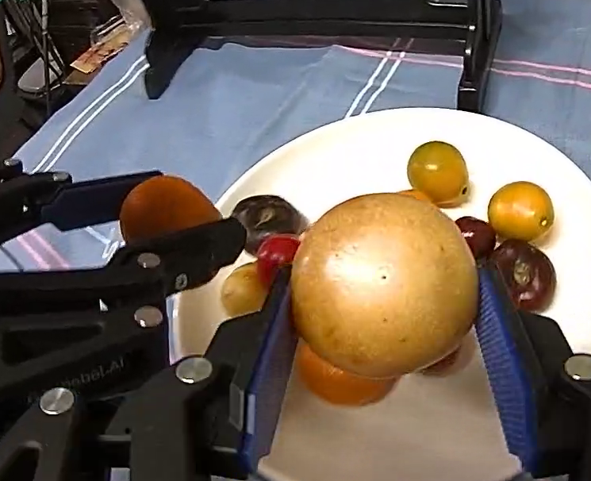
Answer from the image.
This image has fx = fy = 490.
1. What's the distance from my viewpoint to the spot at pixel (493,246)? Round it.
about 25 centimetres
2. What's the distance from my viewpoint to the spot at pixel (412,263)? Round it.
about 10 centimetres
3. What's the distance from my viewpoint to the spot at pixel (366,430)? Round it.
about 24 centimetres
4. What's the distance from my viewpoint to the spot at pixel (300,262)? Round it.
about 12 centimetres
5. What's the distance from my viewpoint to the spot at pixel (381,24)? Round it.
about 39 centimetres
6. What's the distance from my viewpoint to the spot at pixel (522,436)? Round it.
about 7 centimetres
